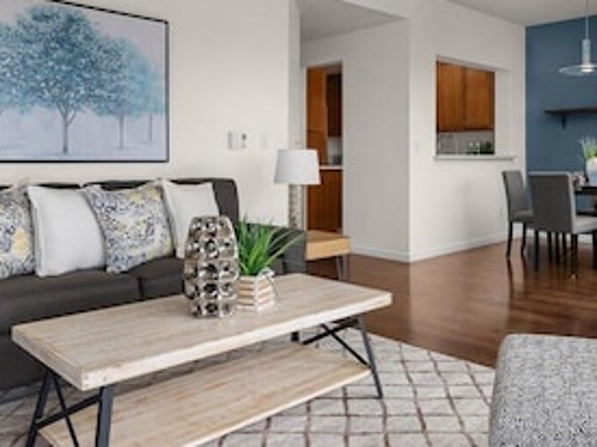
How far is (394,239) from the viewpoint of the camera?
570 centimetres

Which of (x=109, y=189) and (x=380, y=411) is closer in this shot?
(x=380, y=411)

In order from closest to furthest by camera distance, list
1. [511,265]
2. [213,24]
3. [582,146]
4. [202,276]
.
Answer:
[202,276]
[213,24]
[511,265]
[582,146]

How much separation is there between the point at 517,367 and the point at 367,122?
4590 mm

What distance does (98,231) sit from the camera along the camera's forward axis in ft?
9.58

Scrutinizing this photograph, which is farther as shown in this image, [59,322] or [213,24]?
[213,24]

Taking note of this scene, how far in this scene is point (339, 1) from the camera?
15.6ft

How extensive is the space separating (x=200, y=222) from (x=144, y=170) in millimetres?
1690

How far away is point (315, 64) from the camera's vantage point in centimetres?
645

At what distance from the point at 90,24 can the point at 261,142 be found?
143 centimetres

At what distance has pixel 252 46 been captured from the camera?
13.5ft

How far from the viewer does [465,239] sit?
622 cm

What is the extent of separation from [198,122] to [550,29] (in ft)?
15.8

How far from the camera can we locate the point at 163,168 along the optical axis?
148 inches

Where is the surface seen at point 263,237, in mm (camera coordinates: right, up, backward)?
(-117, -41, -2256)

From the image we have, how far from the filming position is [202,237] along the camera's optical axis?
81.7 inches

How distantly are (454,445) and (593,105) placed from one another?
5.42 m

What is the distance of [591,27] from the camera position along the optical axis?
6009 mm

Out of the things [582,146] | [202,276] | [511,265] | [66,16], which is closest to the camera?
[202,276]

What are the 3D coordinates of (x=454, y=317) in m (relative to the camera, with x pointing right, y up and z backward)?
(1.00, -0.58, -3.57)

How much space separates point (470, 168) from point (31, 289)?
4.80 meters

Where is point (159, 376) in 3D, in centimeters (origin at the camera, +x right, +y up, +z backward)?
(-60, -66, -277)

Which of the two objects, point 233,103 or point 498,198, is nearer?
point 233,103
